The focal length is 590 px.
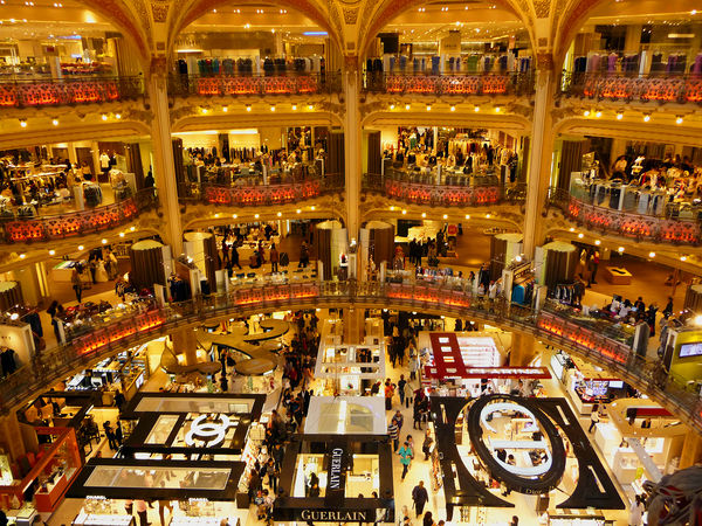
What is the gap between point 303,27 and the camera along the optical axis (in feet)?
90.2

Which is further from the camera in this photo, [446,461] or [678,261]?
[678,261]

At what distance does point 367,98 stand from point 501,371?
11.4 meters

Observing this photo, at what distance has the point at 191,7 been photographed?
21062 millimetres

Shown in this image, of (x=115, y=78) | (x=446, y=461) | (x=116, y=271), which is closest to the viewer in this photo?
(x=446, y=461)

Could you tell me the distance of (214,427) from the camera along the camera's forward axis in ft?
62.0

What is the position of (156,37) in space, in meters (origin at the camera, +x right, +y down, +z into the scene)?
(-6.78, -7.84, 20.66)

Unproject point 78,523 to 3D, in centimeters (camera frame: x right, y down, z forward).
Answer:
(-740, 709, 1616)

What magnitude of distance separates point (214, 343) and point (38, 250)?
7.25 meters

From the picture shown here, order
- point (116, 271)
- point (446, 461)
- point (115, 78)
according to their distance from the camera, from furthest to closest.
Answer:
point (116, 271)
point (115, 78)
point (446, 461)

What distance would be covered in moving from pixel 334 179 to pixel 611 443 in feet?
46.1

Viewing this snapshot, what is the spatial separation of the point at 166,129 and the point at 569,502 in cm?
1784

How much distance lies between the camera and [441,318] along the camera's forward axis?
26.6 m

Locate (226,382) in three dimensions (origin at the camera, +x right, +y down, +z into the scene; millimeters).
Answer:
(-4746, 4568, 22609)

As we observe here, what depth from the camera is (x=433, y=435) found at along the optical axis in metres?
19.6

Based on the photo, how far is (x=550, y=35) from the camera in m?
20.1

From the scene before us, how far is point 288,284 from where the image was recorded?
898 inches

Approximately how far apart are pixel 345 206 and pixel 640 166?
12.4 m

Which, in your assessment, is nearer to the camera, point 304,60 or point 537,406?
point 537,406

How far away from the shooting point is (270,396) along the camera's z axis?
21.8 meters

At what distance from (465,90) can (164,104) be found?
35.6 feet

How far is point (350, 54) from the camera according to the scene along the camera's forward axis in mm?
22406

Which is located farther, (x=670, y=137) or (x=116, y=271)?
(x=116, y=271)
